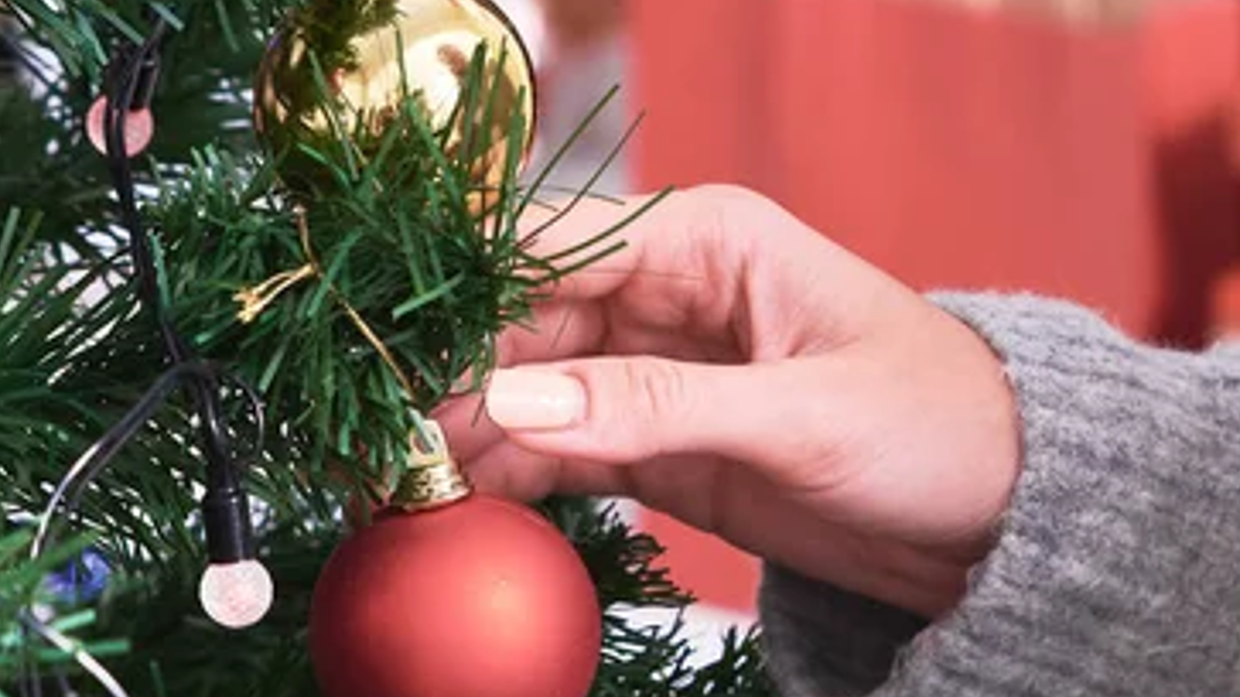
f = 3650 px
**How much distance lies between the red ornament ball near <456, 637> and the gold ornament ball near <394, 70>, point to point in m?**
0.114 m

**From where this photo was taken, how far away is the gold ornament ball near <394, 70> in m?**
0.730 m

